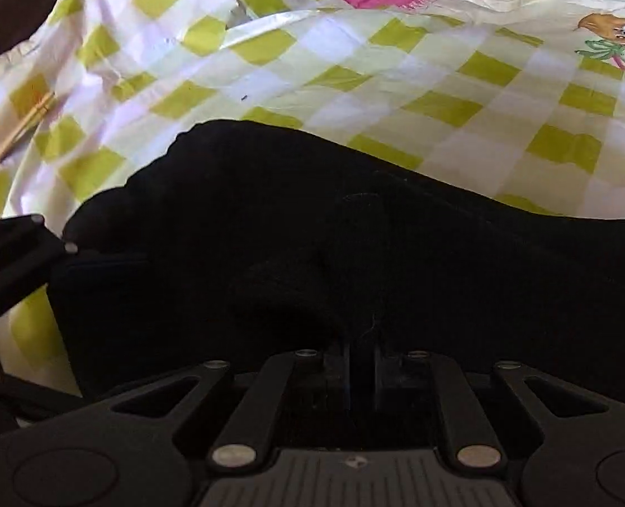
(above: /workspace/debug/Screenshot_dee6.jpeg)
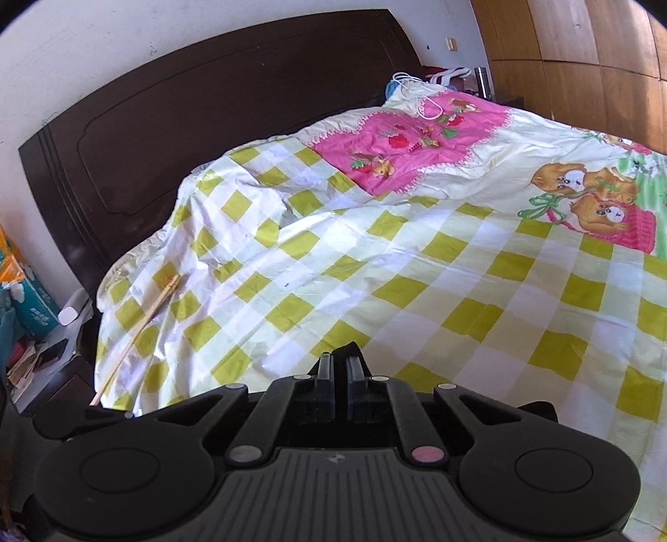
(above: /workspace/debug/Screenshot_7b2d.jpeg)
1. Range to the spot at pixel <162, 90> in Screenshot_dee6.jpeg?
approximately 0.401 m
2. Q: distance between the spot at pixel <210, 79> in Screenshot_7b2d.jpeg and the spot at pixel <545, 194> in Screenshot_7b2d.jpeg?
approximately 0.939 m
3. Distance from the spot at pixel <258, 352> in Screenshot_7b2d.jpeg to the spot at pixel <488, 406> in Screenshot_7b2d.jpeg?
approximately 0.361 m
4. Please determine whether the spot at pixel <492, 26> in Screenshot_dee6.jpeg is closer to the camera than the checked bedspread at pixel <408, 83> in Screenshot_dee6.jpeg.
no
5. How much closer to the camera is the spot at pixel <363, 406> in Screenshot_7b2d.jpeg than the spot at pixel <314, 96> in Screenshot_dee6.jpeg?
0.270 m
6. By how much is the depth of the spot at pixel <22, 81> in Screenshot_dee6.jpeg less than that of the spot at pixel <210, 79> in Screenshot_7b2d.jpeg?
0.344 m
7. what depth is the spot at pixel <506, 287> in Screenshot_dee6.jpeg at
approximately 0.143 m
